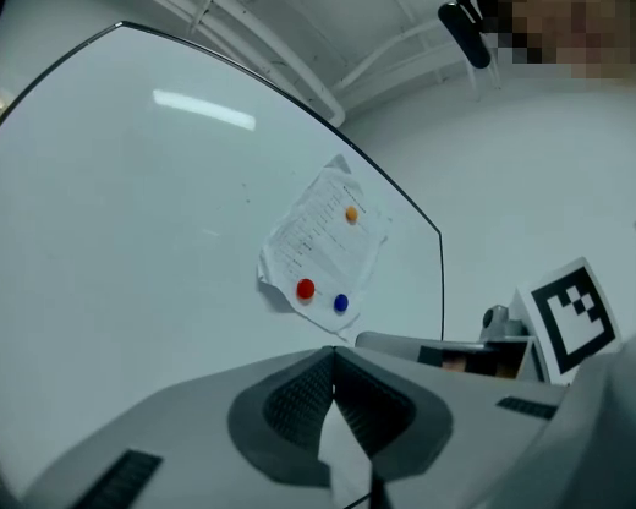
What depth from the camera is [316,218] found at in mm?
302

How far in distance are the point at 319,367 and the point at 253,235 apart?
0.193 m

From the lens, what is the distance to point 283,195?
275 millimetres

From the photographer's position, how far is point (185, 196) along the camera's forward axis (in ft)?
0.627

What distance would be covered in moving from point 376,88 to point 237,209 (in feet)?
6.621

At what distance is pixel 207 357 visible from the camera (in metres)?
0.177

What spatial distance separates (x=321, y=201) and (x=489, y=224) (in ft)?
3.120

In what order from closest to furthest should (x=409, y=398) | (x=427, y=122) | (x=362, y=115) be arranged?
1. (x=409, y=398)
2. (x=427, y=122)
3. (x=362, y=115)

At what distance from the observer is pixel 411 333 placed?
0.429 metres

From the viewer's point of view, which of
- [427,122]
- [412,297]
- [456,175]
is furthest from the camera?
[427,122]

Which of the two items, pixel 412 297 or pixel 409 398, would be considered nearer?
pixel 409 398

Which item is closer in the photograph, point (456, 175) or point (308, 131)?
point (308, 131)

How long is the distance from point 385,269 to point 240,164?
13.76 inches

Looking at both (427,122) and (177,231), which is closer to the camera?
(177,231)

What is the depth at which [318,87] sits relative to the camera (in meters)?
1.085

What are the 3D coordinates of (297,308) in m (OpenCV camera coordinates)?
(-0.029, 0.077, 0.253)

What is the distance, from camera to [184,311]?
0.173m

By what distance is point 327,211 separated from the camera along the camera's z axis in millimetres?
323

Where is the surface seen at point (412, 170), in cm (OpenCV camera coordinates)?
(64.8, -58.4, 111.8)

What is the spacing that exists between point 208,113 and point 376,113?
2.037 meters

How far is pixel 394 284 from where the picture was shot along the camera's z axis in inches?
16.20

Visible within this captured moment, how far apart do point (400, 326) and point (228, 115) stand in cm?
54.4

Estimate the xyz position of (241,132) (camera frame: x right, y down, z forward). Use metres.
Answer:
(-0.120, -0.187, 0.247)
